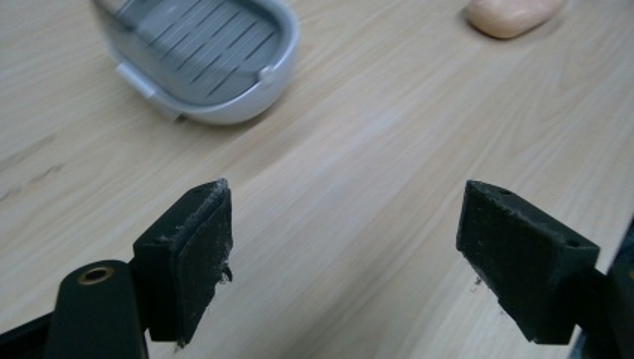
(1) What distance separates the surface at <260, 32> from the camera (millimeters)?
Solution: That's 191 millimeters.
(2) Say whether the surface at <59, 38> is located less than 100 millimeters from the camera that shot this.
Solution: No.
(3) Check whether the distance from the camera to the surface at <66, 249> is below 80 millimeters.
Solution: No.
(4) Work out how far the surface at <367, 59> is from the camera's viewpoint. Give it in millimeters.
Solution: 254 millimeters from the camera.
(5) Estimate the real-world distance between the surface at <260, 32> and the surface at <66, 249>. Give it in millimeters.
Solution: Close to 160 millimeters.
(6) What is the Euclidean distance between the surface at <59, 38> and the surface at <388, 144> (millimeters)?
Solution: About 276 millimeters, straight-line.
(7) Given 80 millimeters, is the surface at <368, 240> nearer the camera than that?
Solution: No.
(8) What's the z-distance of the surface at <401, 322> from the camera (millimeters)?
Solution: About 155 millimeters.
